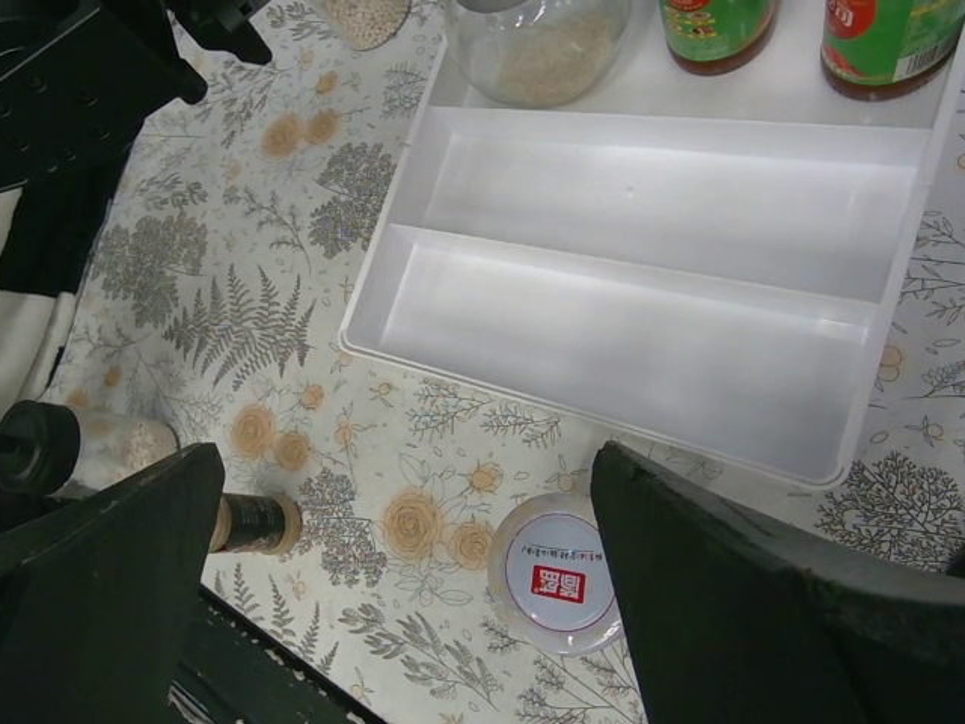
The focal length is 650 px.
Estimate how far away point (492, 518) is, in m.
0.370
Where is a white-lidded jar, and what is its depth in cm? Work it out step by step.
Position in the image: (549, 572)
Endpoints: (528, 501), (569, 654)
Apparent size = √((569 - 528)² + (654 - 501)²) = 158 px
True size ≈ 5.9 cm
Depth = focal length × true size / apparent size = 650 × 5.9 / 158 = 24.3 cm
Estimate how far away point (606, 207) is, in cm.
37.4
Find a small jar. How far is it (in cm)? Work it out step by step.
Position in the image: (531, 46)
Endpoints: (451, 54), (614, 54)
Apparent size = 614 - 451 = 163 px
True size ≈ 9.2 cm
Depth = focal length × true size / apparent size = 650 × 9.2 / 163 = 36.7 cm
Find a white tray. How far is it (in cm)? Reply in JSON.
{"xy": [638, 255], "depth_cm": 36.0}
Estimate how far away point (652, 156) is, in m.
0.368
